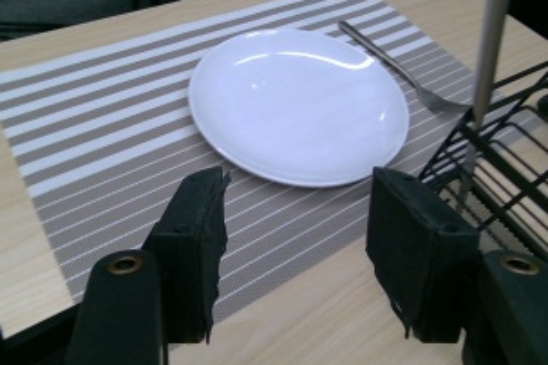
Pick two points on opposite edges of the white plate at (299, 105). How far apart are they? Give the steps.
Real size ≈ 19.7 cm
Opposite edges: (190, 107), (406, 107)
Apparent size = 406 - 190 = 216 px
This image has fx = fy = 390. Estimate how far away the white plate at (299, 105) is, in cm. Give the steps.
Distance from the camera = focal length * real size / apparent size = 390 * 19.7 / 216 = 35.6 cm
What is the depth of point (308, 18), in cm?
46.3
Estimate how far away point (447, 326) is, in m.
0.076
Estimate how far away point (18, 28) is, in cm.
139.4
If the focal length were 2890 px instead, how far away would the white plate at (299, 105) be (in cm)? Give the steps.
Distance from the camera = focal length * real size / apparent size = 2890 * 19.7 / 216 = 263.6 cm
